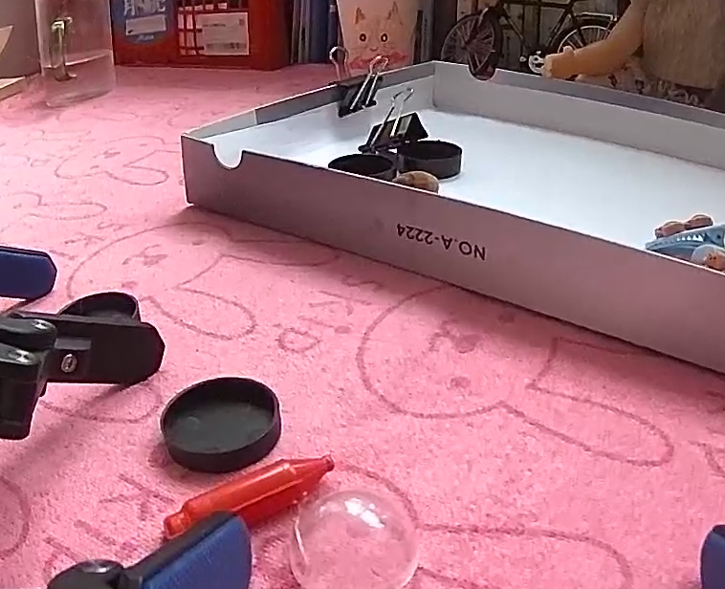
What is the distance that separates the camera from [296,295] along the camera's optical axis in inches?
10.36

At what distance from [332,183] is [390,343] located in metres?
0.079

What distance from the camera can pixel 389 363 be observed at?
0.732 feet

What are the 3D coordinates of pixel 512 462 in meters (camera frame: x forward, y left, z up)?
(0.184, -0.040, -0.045)

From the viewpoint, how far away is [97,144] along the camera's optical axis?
46.4 cm

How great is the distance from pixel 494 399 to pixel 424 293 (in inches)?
2.54

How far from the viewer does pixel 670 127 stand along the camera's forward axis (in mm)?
399

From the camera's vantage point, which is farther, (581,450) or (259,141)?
(259,141)

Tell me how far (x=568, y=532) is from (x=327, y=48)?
595mm

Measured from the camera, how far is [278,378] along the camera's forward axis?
0.219 meters

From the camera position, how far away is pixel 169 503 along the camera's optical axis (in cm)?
17.5

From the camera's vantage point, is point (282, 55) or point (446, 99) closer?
point (446, 99)

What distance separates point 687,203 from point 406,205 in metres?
0.169

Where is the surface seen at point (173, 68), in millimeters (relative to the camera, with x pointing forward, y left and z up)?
(721, 207, 241)

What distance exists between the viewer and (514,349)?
230 mm

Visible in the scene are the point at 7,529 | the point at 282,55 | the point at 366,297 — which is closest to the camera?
the point at 7,529

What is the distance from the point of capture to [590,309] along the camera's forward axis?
0.231m

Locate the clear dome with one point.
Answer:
[355, 544]
